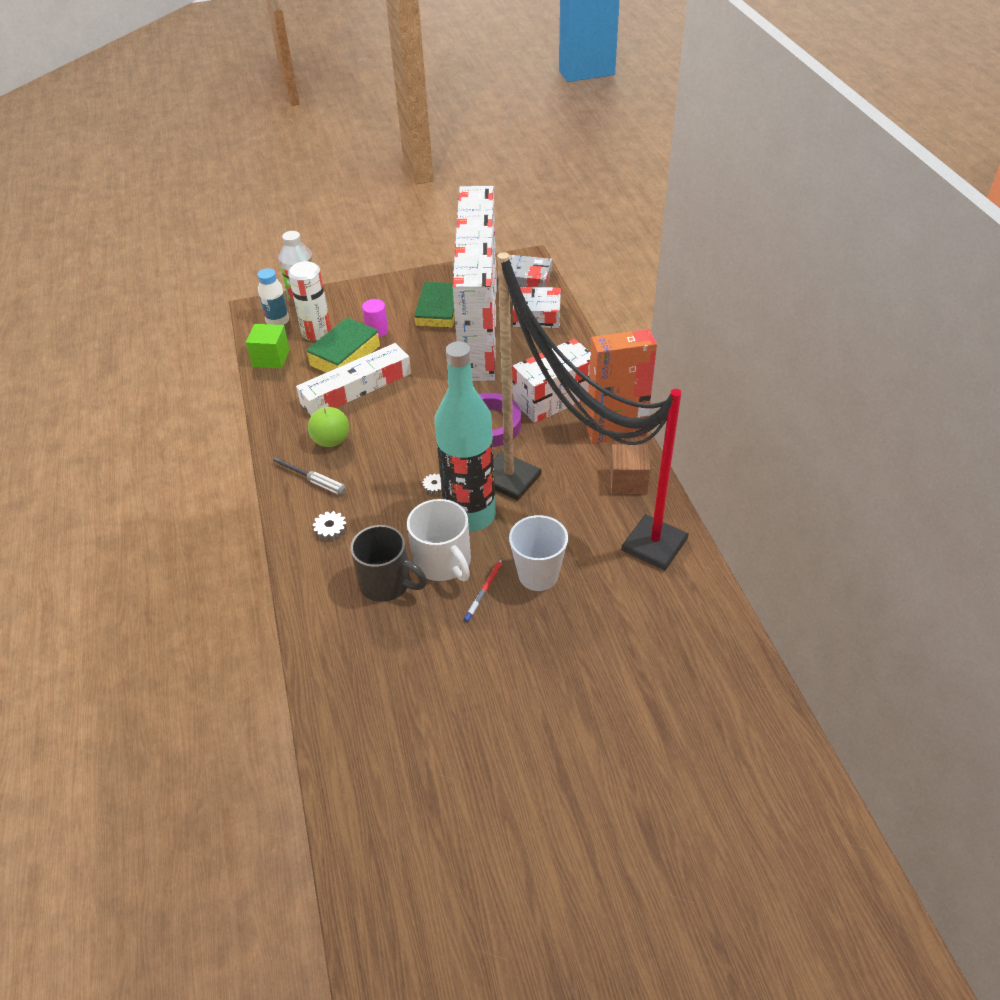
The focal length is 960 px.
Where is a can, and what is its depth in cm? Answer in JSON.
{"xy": [309, 300], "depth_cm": 162.8}
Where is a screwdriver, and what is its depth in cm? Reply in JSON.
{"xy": [316, 478], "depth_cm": 143.9}
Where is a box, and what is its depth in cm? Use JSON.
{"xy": [542, 305], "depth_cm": 168.7}
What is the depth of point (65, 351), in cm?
310.6
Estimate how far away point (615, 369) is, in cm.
139.5
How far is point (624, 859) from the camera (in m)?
1.05
